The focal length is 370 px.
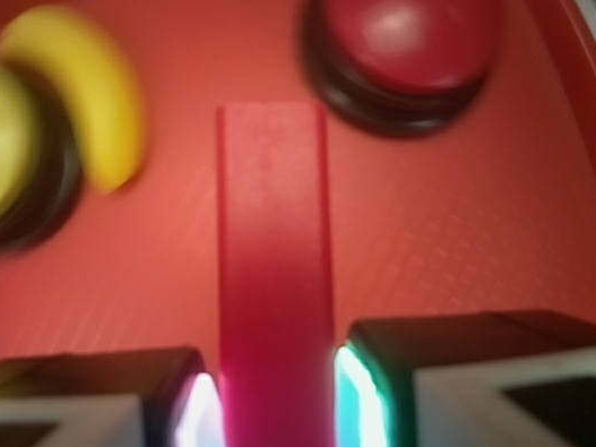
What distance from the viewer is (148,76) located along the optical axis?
0.166 m

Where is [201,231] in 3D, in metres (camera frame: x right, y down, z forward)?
(-0.042, 0.003, 0.162)

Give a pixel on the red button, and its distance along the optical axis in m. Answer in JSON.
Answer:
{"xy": [409, 25], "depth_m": 0.140}

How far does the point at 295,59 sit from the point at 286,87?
1.4 centimetres

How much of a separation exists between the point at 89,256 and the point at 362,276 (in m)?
0.121

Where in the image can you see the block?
(274, 258)

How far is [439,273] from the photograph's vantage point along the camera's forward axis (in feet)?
0.552

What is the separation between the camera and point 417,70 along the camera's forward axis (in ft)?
0.464

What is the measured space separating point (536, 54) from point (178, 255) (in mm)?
197

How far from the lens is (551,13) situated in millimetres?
178

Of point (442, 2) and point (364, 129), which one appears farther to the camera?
point (364, 129)

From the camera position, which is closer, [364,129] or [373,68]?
[373,68]

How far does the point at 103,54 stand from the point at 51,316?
0.114 m

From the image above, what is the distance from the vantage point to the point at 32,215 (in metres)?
0.141

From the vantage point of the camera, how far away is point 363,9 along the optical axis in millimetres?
140

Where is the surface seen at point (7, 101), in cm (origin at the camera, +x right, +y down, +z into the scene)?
(-10.8, -4.6, 12.8)

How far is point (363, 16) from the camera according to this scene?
14.0cm

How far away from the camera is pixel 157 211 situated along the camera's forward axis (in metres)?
0.161
